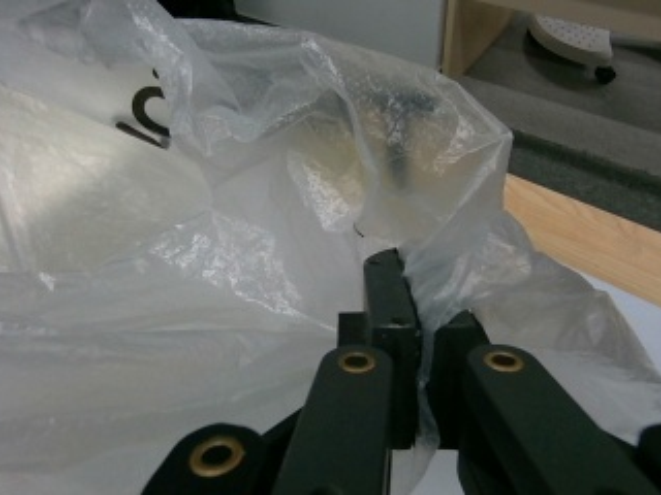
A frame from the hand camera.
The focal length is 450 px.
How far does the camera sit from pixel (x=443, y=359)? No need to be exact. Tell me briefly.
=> Close to 76mm.
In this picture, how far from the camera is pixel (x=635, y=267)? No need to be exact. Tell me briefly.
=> 367mm.
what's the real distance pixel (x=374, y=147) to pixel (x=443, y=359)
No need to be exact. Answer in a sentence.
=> That's roughly 87mm.
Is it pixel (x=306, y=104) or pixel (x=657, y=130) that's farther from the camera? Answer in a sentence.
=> The more distant is pixel (x=657, y=130).
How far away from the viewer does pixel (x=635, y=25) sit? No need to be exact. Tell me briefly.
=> Roughly 1079mm.
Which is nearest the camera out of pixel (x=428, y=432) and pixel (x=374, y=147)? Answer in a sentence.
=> It looks like pixel (x=428, y=432) is nearer.
